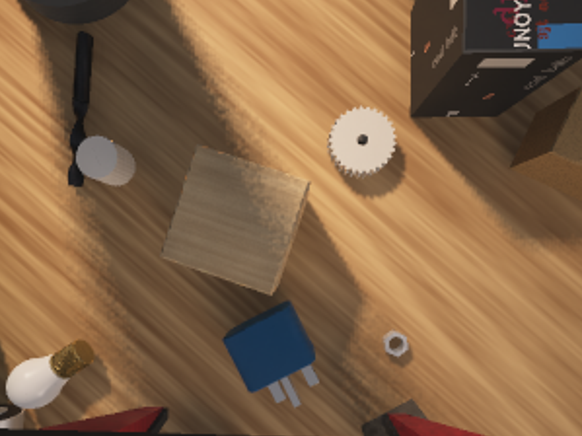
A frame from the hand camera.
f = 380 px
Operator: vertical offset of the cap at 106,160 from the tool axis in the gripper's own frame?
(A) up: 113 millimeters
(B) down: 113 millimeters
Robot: (A) up: 113 millimeters
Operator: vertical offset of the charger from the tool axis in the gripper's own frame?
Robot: Up: 10 millimeters
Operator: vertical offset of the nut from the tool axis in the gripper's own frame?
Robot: Up: 4 millimeters
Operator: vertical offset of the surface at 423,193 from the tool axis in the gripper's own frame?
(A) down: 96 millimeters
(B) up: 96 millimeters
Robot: (B) up: 96 millimeters
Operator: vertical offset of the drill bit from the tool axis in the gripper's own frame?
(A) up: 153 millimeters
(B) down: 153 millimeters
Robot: (A) up: 153 millimeters
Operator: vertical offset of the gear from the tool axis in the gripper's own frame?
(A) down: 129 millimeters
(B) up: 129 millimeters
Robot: (B) up: 129 millimeters
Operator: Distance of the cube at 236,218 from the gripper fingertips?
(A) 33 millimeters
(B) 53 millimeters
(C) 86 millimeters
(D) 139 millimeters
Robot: (C) 86 millimeters
